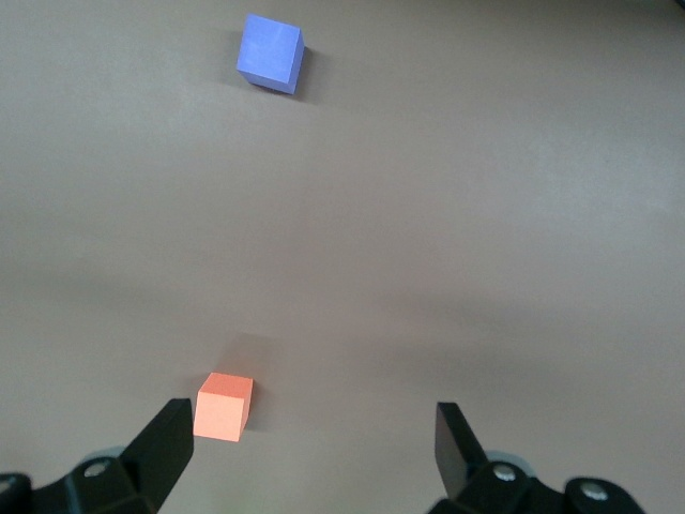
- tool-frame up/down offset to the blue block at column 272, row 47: 10.1 inches up
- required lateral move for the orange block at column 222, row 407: left
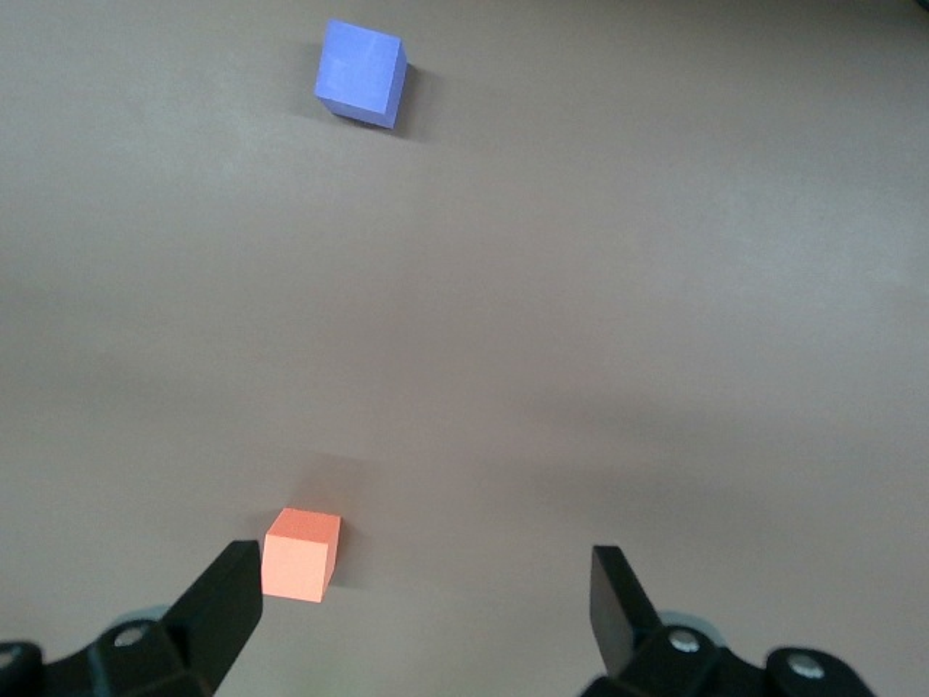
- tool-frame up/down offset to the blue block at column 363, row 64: 10.1 inches up
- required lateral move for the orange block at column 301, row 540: left
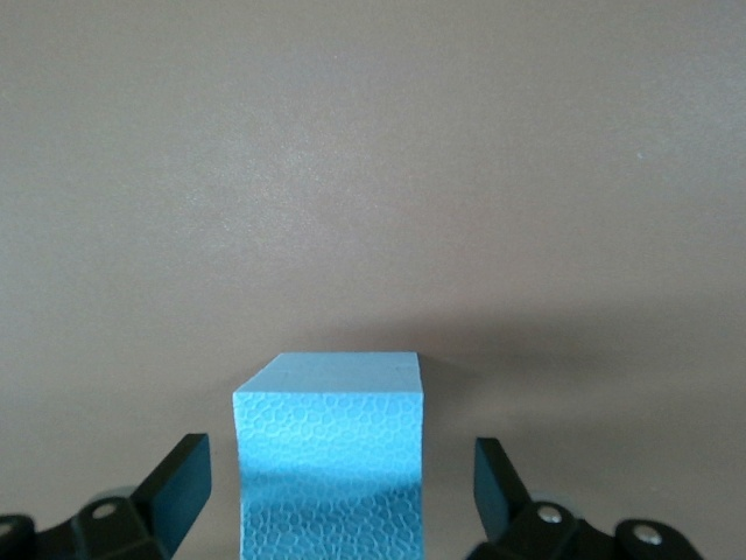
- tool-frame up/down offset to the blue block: 0.8 inches up
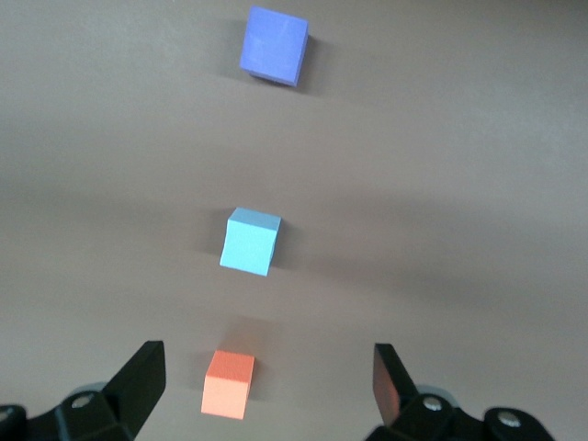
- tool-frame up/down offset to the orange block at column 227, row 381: 7.7 inches down
